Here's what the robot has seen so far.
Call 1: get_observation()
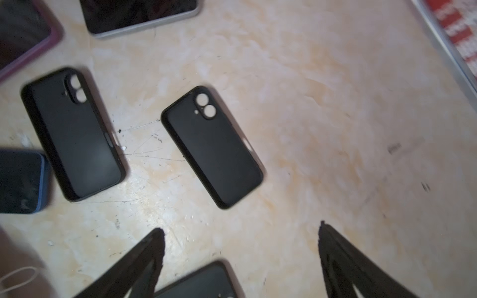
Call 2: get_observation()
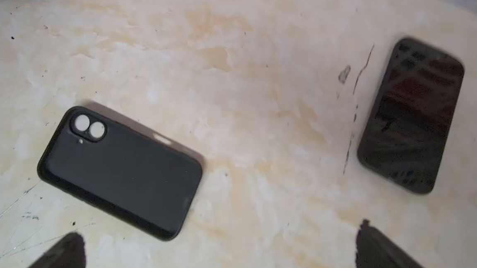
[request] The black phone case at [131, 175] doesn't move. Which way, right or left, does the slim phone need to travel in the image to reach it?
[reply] Left
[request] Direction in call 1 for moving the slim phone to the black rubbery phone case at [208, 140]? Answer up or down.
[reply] Down
